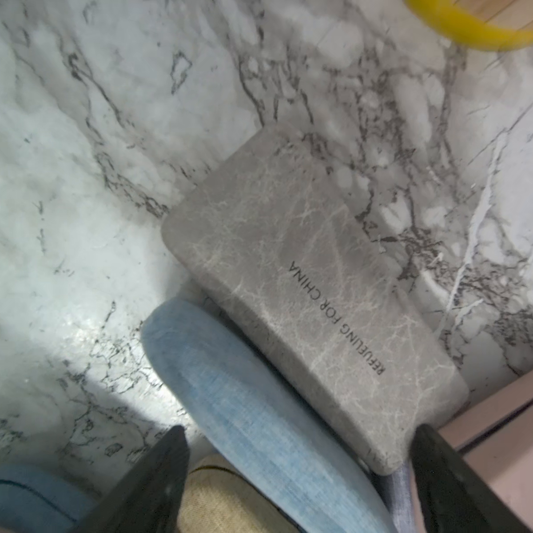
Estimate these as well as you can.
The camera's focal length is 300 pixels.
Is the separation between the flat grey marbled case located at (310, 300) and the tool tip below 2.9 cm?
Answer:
no
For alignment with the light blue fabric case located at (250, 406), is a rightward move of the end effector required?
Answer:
no
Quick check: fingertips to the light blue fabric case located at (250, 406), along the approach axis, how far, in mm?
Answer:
11 mm
